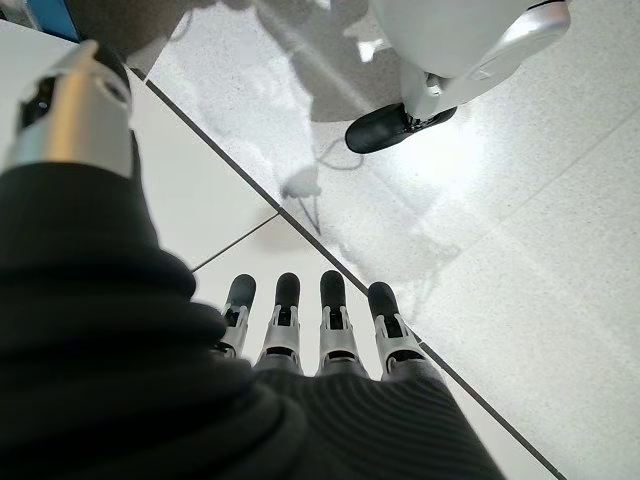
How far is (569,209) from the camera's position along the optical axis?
0.51m

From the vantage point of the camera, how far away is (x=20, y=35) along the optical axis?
33.3 cm

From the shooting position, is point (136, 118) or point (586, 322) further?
point (586, 322)

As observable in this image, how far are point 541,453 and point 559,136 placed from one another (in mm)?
652

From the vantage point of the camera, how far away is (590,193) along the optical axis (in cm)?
50.0

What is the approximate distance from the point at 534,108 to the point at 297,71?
404mm

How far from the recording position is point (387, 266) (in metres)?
0.60

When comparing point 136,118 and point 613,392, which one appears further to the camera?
point 613,392

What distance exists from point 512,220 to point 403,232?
0.18 meters

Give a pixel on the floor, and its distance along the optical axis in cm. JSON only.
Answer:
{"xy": [519, 231], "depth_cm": 53.7}

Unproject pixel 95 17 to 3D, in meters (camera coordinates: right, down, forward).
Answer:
(-0.404, -0.459, 0.596)

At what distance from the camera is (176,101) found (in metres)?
0.60

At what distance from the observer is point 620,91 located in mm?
454

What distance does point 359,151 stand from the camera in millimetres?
549

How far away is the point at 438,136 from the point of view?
527 millimetres

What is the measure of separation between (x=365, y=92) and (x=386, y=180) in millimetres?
160

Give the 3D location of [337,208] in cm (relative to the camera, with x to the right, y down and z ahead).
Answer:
(8.5, -7.0, 59.4)
